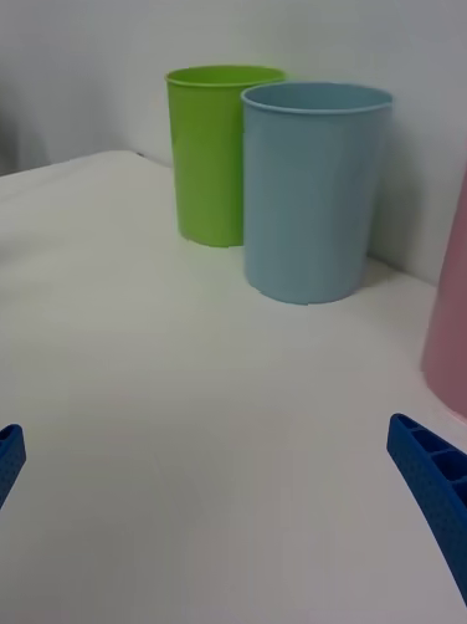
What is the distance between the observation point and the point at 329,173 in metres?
0.496

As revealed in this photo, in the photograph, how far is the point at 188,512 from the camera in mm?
359

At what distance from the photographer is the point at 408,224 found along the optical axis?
2.045 feet

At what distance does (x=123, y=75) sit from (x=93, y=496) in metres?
0.897

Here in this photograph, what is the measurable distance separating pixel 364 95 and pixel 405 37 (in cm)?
7.0

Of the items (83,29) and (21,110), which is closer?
(83,29)

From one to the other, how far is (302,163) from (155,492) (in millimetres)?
336

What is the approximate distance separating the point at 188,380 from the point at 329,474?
6.22 inches

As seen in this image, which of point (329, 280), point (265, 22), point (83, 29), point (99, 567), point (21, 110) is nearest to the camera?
point (99, 567)

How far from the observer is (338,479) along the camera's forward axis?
15.20 inches

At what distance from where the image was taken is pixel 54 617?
297mm

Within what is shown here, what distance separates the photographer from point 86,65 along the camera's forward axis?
1090 millimetres

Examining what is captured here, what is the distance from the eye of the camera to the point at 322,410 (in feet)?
1.460

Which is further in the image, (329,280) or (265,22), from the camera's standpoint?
(265,22)

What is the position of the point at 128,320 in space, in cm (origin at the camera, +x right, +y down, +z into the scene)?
(-12.1, 0.9, 55.8)

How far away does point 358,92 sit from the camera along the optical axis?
56.5cm

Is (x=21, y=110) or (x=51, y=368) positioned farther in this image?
(x=21, y=110)

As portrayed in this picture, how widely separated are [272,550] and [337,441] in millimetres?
113

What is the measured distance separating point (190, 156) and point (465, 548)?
61.0 cm

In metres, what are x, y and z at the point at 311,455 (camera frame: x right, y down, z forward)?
(0.062, 0.116, 0.404)

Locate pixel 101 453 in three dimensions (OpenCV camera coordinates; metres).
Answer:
(-0.109, 0.116, 0.401)

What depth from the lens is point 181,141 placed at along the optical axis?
644 mm

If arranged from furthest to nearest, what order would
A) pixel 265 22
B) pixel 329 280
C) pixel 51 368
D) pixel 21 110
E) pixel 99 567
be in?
pixel 21 110 → pixel 265 22 → pixel 329 280 → pixel 51 368 → pixel 99 567
